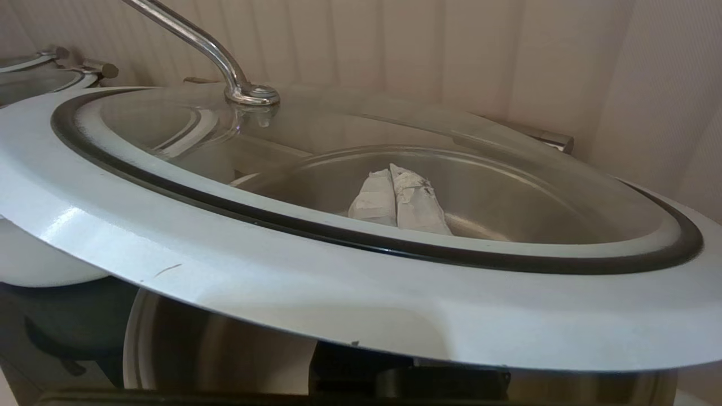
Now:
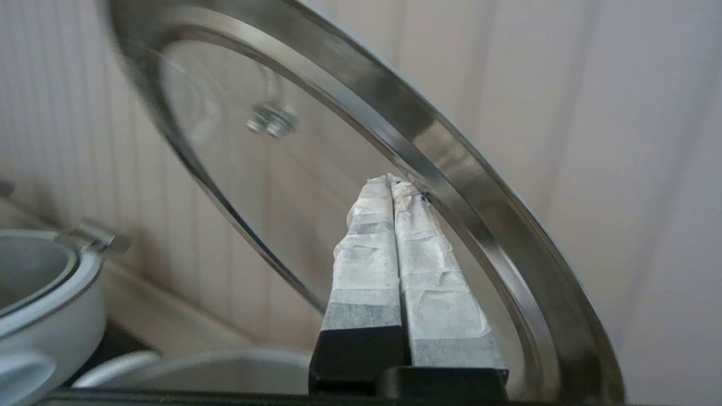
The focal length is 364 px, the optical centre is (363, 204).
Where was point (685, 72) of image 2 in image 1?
out of view
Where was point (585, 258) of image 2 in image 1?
out of view
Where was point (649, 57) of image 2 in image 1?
out of view
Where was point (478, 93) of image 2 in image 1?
out of view
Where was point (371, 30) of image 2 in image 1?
out of view
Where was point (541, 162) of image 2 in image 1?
out of view
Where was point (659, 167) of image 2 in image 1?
out of view
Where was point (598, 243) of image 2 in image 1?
out of view
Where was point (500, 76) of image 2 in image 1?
out of view
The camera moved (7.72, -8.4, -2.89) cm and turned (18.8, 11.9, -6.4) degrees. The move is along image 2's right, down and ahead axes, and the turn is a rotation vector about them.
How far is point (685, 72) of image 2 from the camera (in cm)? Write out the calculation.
Match in image 1: out of view, so can't triangulate
Estimated depth ≈ 25.1 cm
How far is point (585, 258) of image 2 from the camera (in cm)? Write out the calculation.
Match in image 1: out of view, so can't triangulate
Estimated depth ≈ 30.3 cm
